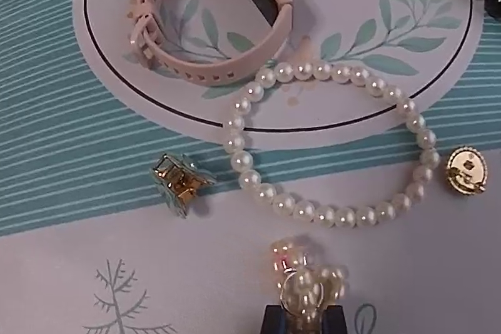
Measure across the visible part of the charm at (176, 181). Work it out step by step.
True size ≈ 1.6 cm
Edges: (163, 198), (193, 162)
Apparent size = √((193 − 163)² + (198 − 162)²) = 47 px
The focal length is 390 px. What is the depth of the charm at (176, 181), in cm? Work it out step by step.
Distance = focal length × true size ÷ apparent size = 390 × 1.6 ÷ 47 = 13.3 cm
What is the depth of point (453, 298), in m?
0.139
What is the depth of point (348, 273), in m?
0.136
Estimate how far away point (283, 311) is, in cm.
11.9
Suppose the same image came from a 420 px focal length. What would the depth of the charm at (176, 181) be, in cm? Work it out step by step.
Distance = focal length × true size ÷ apparent size = 420 × 1.6 ÷ 47 = 14.3 cm
